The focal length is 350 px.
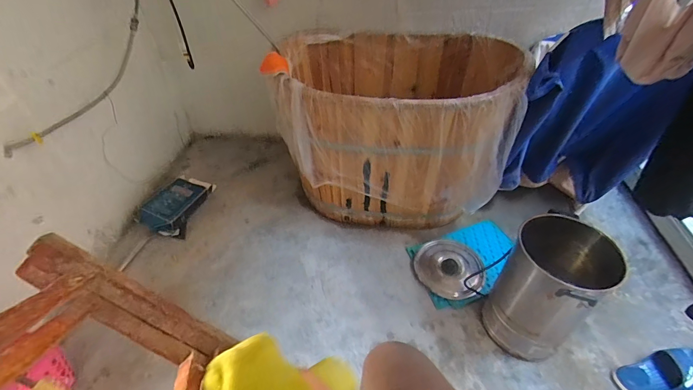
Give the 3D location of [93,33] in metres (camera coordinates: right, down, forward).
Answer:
(-0.940, -0.599, 1.283)

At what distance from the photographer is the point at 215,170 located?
1868 mm

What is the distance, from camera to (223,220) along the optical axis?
5.069ft

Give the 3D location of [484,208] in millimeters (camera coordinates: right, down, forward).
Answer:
(650, 62, 1619)

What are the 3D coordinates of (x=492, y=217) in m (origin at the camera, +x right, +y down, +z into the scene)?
(0.692, 0.104, 1.632)

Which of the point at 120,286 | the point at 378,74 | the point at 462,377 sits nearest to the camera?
the point at 120,286

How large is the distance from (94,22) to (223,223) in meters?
0.891

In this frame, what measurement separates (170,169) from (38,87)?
709 mm

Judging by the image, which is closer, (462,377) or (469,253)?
(462,377)

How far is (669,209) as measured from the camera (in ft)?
2.941

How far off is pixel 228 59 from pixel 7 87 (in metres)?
0.899

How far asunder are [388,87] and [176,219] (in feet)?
3.795

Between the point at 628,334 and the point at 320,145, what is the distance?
1.301 m

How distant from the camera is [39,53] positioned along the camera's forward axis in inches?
44.37

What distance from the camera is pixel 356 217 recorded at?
4.701 feet

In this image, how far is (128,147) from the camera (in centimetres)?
151.5

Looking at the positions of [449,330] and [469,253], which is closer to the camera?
[449,330]

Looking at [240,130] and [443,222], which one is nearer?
[443,222]

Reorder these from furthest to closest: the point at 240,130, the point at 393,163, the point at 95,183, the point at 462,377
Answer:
the point at 240,130 > the point at 95,183 > the point at 393,163 > the point at 462,377

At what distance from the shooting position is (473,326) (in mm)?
1161

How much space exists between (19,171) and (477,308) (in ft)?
5.160

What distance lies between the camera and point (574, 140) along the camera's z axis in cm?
151.2

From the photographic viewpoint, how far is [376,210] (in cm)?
138.7
